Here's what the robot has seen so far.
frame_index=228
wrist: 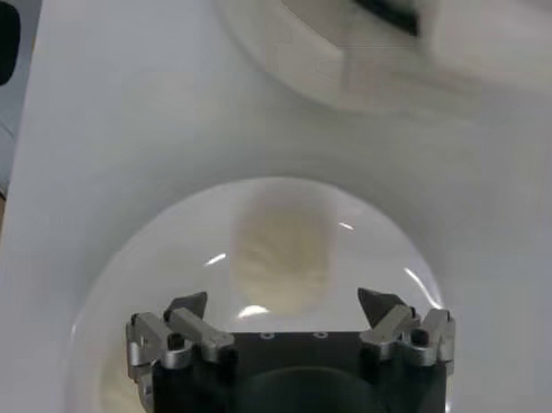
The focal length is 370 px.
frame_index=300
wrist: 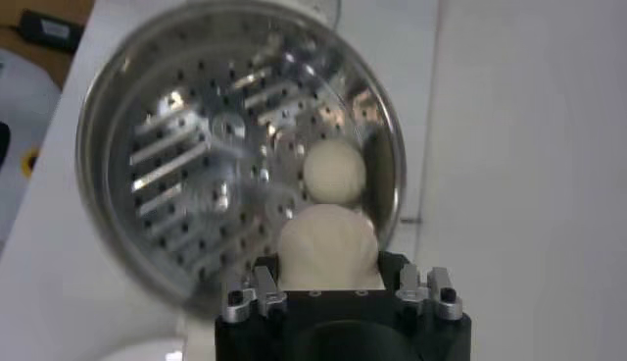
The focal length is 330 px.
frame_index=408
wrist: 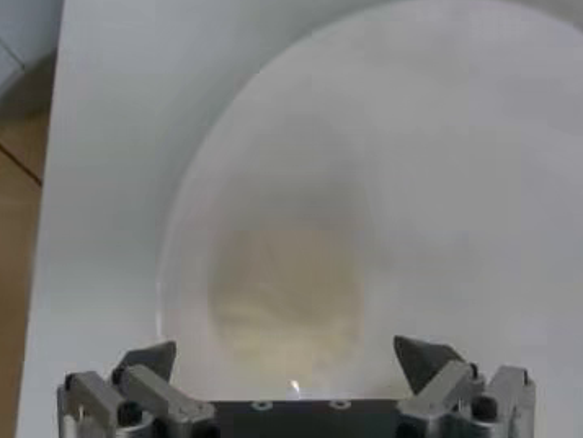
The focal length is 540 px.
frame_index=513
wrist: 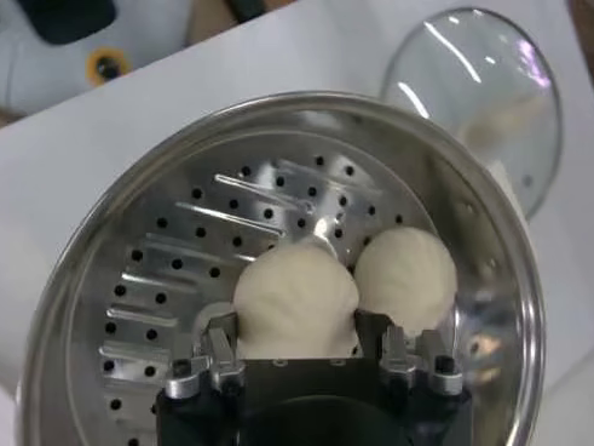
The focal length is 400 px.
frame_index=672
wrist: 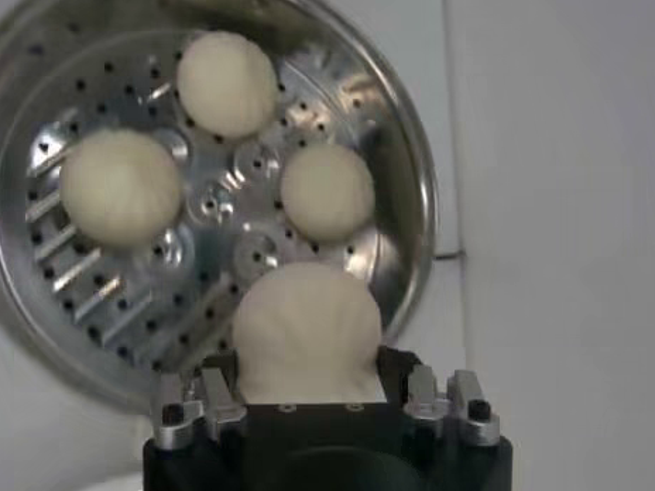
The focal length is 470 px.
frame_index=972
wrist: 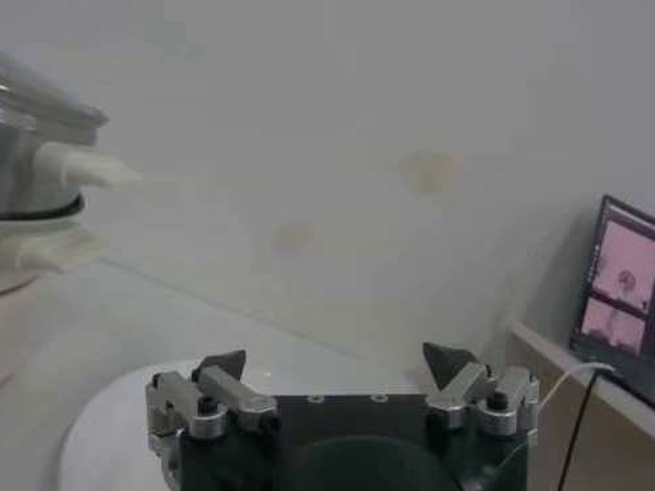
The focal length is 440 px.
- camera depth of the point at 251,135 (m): 0.66
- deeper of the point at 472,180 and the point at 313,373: point at 472,180
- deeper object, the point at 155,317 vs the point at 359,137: point at 359,137
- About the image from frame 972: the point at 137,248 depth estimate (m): 0.66
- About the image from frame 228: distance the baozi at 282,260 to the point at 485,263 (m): 0.20
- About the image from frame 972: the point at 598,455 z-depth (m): 0.51
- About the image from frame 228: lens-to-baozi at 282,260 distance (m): 0.31
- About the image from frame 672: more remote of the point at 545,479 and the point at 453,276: point at 453,276
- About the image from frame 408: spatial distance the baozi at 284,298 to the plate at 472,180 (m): 0.13
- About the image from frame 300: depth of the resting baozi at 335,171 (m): 0.36
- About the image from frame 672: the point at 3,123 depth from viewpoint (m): 0.28
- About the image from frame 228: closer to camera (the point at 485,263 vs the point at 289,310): point at 289,310
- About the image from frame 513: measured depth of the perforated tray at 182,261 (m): 0.25
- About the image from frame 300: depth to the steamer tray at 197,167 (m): 0.33
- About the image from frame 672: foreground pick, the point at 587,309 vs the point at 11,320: point at 11,320
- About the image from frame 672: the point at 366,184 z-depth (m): 0.35
